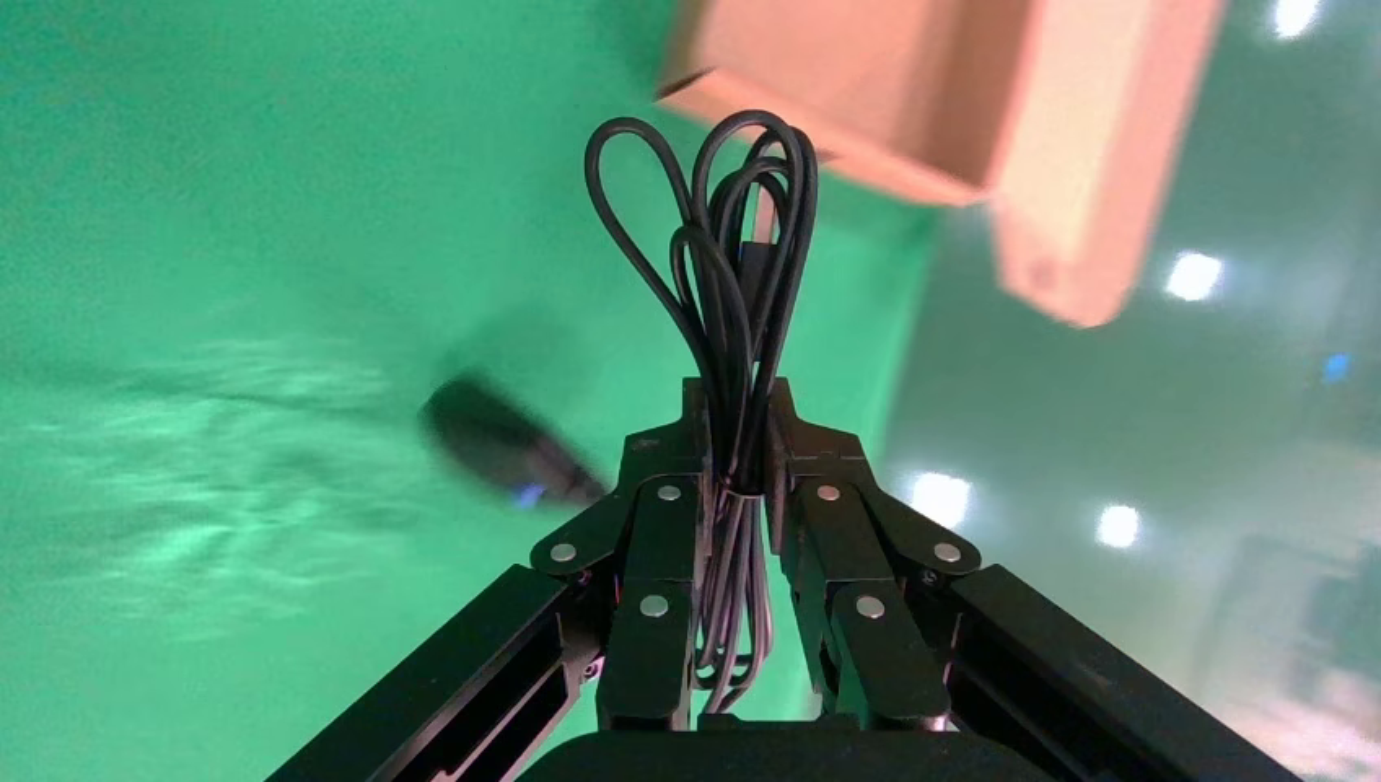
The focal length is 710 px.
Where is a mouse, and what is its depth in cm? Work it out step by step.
Pixel: (495, 445)
Opposite edges: (486, 483), (537, 419)
Span in pixels = sqrt((537 - 486)**2 + (483 - 419)**2) = 82 px
Physical span ~ 3.9 cm
Depth = focal length * physical span / span in pixels = 710 * 3.9 / 82 = 33.8 cm
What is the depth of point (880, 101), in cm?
39.5
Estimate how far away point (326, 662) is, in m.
0.325
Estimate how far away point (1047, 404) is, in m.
0.503
